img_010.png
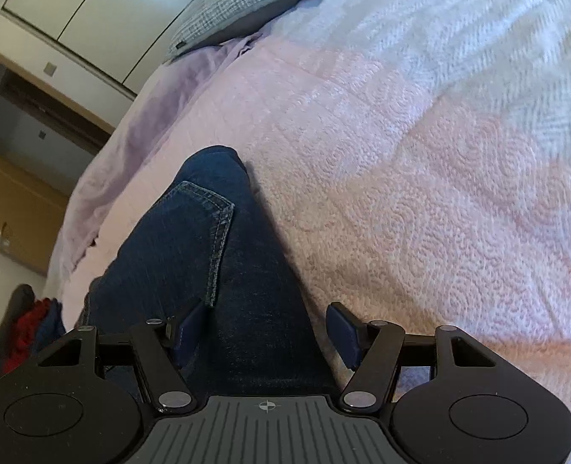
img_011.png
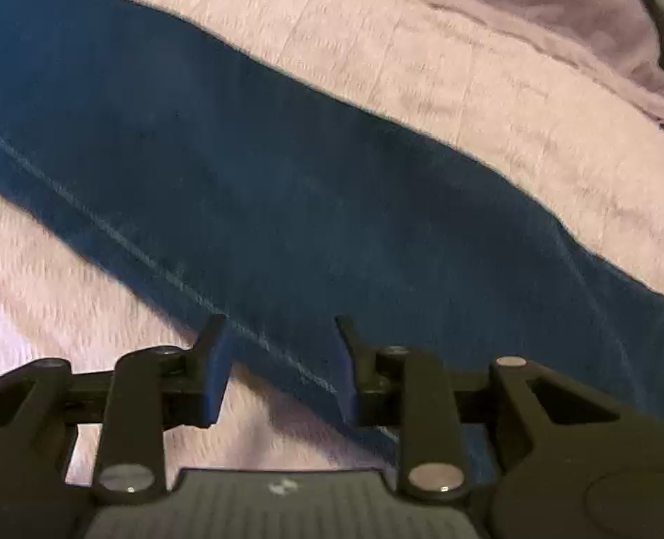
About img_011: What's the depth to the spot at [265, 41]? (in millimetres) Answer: 308
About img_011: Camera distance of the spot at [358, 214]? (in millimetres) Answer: 261
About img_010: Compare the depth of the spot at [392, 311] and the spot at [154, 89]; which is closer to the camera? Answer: spot at [392, 311]
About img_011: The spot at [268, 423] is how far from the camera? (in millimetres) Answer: 216
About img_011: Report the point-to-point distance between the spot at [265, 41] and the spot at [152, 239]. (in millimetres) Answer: 158
